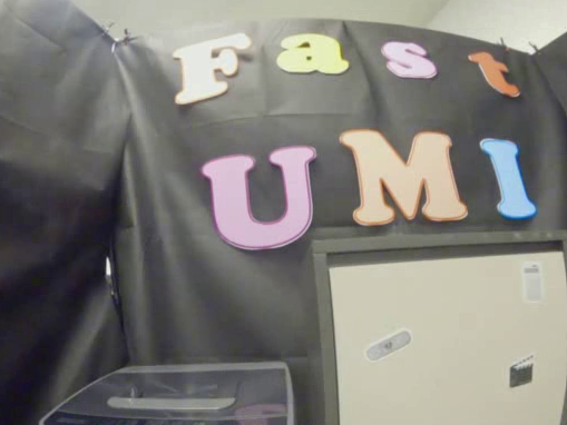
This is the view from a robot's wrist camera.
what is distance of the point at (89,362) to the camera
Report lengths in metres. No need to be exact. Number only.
0.34
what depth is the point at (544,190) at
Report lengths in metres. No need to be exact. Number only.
0.40
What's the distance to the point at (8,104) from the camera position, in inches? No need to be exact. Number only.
14
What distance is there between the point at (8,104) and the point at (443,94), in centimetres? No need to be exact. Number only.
57
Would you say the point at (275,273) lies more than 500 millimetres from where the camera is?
nope
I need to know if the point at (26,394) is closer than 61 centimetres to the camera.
yep
